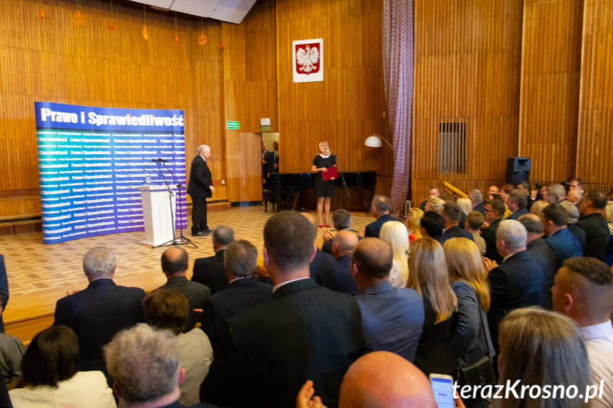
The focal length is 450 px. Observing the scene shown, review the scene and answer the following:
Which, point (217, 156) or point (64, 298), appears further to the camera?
point (217, 156)

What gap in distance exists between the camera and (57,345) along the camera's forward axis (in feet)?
6.06

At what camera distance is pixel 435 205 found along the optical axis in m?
4.63

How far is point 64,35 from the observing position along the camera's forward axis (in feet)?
31.6

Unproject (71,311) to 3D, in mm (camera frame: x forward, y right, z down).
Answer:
(2588, -1354, 622)

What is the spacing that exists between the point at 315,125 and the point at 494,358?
9.40 metres

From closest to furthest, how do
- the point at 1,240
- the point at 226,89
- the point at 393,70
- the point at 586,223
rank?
the point at 586,223 → the point at 1,240 → the point at 393,70 → the point at 226,89

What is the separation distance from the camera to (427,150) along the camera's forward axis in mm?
9578

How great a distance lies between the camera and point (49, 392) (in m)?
1.82

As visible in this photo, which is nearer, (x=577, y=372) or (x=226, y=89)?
(x=577, y=372)

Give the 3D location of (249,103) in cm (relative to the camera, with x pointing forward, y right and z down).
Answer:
(1246, -158, -278)

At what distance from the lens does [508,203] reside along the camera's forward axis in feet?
16.6

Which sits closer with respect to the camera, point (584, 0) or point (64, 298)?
point (64, 298)

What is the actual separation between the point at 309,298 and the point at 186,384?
1099 millimetres

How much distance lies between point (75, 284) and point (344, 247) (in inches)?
129

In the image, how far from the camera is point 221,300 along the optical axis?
6.79 feet

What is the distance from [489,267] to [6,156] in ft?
30.9

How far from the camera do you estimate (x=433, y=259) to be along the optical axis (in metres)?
2.29

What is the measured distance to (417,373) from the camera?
95cm

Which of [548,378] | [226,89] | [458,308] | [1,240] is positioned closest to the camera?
[548,378]

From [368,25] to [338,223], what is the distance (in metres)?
8.33

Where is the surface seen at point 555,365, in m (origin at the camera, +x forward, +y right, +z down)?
(1.16, 0.64, 0.42)

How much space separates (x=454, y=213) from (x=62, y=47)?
9.32m
